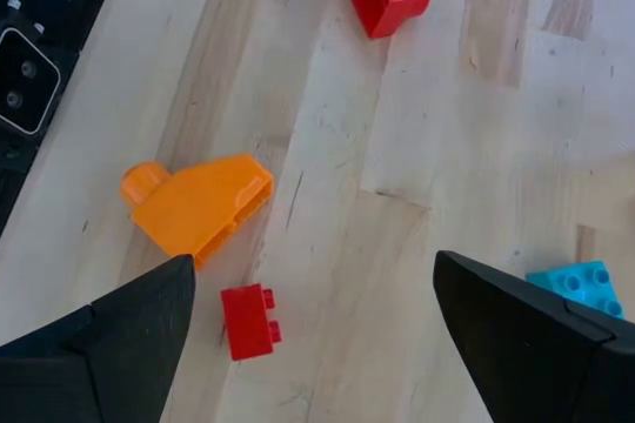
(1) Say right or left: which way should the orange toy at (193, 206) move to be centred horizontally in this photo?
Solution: Right
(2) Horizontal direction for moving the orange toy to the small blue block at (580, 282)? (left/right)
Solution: Right
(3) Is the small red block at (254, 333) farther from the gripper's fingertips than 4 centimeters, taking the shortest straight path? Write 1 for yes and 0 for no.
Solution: 1
